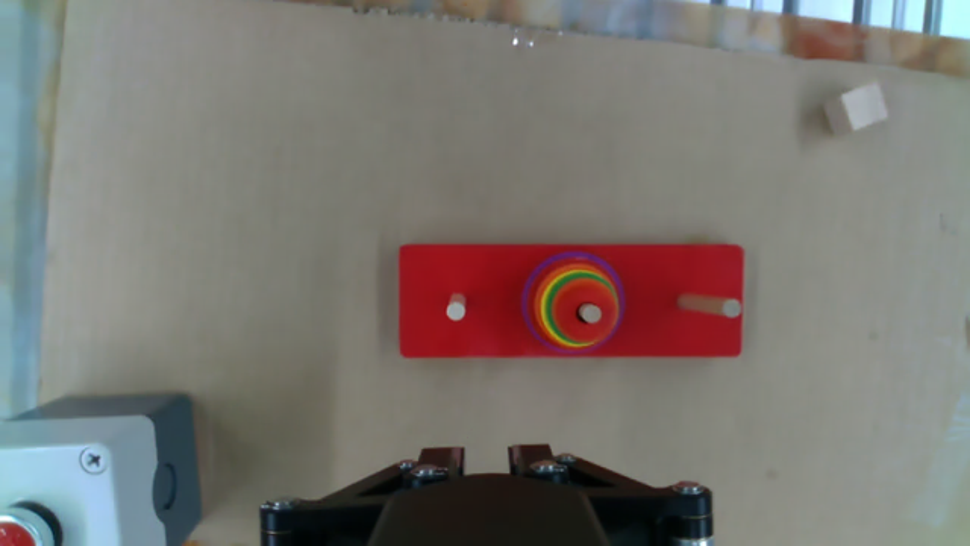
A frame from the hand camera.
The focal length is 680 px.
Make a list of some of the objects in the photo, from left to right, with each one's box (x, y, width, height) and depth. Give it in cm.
red peg board: [399, 244, 345, 114], 34.3 cm
colorful stacking ring: [523, 252, 100, 101], 31.1 cm
small wooden block: [824, 82, 64, 53], 34.7 cm

